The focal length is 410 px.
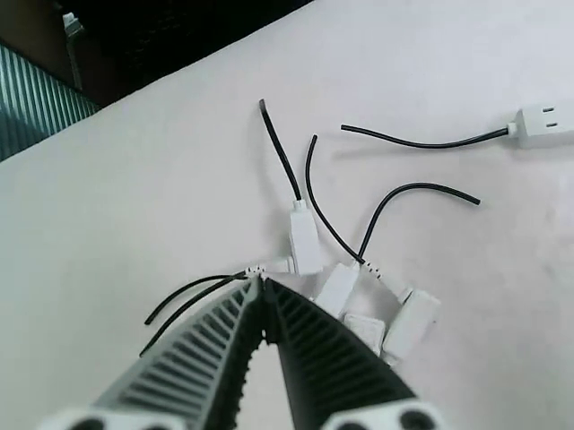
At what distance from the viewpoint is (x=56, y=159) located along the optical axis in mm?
397

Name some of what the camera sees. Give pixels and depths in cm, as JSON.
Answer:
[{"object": "loose plugs", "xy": [305, 240], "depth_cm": 29.3}]

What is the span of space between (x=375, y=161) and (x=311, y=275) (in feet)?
0.33

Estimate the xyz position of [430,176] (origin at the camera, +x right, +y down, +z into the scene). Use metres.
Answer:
(0.111, -0.024, 0.299)

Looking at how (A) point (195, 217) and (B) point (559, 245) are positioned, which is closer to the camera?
(B) point (559, 245)

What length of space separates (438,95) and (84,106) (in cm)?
79.3

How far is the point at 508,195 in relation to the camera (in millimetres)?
284

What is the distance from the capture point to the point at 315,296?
0.30 m

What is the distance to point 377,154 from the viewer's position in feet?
1.03

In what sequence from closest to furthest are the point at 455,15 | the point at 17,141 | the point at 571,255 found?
the point at 571,255
the point at 455,15
the point at 17,141

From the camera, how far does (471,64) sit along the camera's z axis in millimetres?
318

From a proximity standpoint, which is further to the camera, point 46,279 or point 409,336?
point 46,279

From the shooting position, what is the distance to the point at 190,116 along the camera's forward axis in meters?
0.37

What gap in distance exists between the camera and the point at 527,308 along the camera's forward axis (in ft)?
0.89

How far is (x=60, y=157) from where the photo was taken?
39.5cm

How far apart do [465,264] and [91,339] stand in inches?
11.74

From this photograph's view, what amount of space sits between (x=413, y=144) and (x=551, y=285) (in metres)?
0.13

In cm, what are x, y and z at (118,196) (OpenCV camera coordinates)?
(-14.3, -1.2, 36.7)
